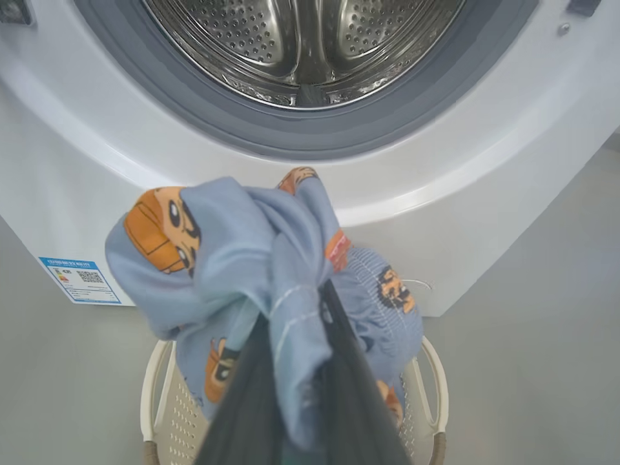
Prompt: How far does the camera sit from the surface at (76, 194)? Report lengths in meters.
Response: 0.296

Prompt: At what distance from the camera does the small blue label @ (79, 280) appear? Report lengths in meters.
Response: 0.404

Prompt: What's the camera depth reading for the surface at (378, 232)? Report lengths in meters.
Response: 0.367

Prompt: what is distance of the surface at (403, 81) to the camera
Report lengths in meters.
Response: 0.269

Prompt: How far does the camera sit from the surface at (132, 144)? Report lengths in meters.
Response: 0.277

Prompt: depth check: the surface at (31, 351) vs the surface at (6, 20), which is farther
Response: surface at (31, 351)

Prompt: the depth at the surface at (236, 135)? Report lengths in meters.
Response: 0.280

